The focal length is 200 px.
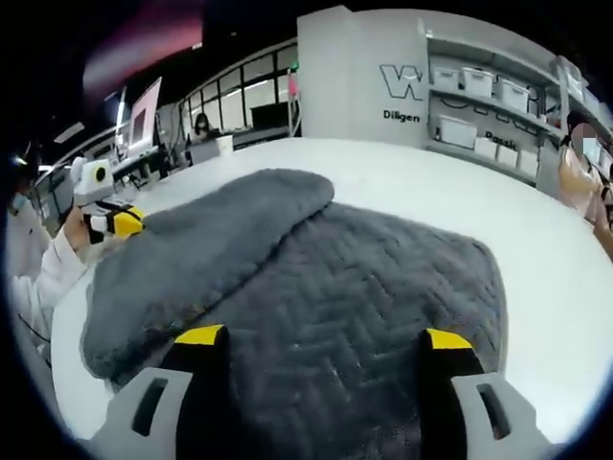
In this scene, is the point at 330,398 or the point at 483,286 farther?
the point at 483,286

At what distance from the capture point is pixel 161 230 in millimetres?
195

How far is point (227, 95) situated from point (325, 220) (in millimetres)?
5469

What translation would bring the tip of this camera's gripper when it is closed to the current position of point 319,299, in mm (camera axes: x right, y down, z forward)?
(-10, -11, 16)

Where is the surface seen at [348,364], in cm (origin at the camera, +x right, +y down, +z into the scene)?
(1.8, 7.3, 10.1)

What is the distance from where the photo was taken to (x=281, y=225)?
209 mm

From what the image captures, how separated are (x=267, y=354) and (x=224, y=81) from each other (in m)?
5.73

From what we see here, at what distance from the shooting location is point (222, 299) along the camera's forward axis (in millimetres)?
145

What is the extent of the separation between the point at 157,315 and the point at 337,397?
0.15 metres

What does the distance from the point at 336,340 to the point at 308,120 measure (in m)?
2.94

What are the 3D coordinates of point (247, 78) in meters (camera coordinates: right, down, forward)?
(-1.533, -3.542, 3.224)

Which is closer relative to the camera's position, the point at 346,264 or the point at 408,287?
the point at 408,287

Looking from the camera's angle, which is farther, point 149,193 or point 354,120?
point 354,120

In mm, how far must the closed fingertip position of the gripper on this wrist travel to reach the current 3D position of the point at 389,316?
38

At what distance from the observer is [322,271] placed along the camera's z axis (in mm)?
167

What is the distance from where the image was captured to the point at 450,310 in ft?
0.39

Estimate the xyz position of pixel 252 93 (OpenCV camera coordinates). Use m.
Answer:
(-1.409, -3.162, 3.410)

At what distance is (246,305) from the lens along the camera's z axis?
141 mm

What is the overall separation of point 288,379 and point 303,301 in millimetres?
60

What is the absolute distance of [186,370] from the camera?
61mm

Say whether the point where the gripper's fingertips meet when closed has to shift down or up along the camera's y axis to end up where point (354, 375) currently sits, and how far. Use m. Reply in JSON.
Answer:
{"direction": "down", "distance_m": 0.022}

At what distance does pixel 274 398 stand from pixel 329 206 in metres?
0.23

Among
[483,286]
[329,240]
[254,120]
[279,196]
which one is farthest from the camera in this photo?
[254,120]

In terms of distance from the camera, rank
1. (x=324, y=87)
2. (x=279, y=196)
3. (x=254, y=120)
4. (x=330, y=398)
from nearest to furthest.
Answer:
(x=330, y=398) → (x=279, y=196) → (x=324, y=87) → (x=254, y=120)

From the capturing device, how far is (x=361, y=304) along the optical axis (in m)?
0.14

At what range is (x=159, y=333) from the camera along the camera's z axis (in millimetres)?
109

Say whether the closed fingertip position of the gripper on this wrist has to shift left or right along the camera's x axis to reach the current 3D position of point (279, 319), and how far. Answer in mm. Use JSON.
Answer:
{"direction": "left", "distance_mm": 38}
